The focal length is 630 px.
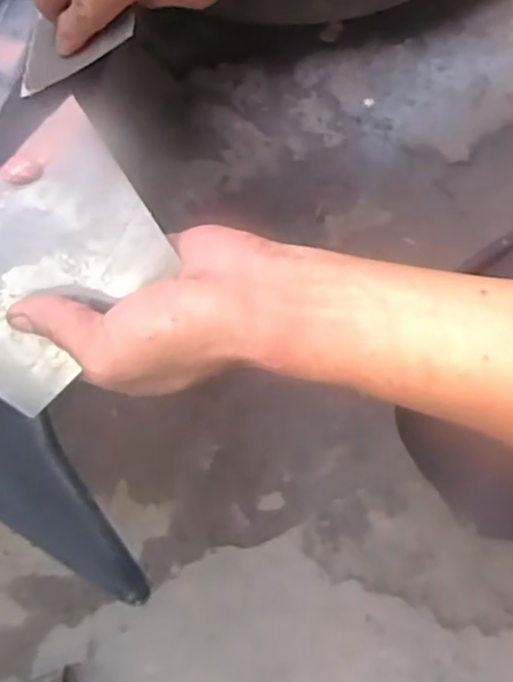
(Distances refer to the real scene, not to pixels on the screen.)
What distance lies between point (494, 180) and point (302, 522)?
0.375 meters

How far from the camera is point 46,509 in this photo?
0.418 metres

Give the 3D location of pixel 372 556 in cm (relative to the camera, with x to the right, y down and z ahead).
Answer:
(10.3, 18.2, 60.3)

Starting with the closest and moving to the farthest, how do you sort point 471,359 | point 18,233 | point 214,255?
point 471,359, point 214,255, point 18,233

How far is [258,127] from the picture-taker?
0.624 meters

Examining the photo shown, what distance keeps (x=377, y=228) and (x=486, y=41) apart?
23.2cm

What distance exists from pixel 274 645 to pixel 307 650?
0.029 meters

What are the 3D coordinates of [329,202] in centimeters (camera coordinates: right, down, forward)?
(7.2, -13.9, 61.0)

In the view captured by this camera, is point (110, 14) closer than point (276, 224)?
Yes

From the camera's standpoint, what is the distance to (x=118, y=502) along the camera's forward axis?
62.7 centimetres

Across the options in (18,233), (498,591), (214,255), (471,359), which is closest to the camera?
(471,359)

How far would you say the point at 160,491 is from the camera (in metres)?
0.626

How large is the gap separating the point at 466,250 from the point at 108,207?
1.372 feet

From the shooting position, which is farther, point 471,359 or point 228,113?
point 228,113

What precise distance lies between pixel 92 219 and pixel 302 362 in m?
0.127

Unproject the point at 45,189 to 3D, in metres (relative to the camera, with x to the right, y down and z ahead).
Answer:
(-0.105, -0.077, 0.313)

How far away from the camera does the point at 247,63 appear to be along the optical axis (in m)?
0.621

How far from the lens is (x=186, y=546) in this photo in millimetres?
616

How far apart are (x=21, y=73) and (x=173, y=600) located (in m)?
0.456

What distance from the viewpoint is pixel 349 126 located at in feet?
2.008

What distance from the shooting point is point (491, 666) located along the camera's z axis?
59.7cm

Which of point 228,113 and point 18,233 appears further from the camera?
point 228,113

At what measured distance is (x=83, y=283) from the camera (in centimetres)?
32.1
